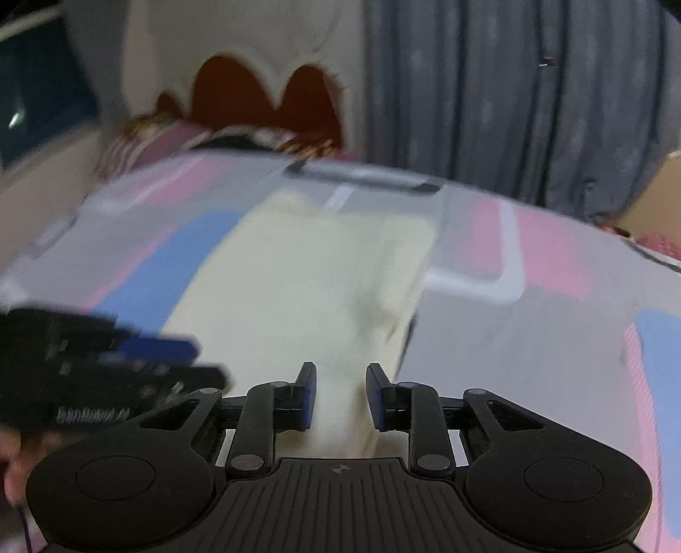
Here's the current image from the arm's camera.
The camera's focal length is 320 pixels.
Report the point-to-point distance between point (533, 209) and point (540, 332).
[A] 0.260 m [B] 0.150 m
A
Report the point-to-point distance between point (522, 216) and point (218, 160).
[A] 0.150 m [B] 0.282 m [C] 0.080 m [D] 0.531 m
D
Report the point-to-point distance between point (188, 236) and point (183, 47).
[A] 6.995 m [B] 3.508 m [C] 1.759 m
C
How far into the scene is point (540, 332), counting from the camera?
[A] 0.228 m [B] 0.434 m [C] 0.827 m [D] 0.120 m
A
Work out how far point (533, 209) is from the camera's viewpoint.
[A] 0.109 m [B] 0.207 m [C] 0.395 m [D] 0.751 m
C
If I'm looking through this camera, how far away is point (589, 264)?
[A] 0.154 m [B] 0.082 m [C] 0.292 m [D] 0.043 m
C
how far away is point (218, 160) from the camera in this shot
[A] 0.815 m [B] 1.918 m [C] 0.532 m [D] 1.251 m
C
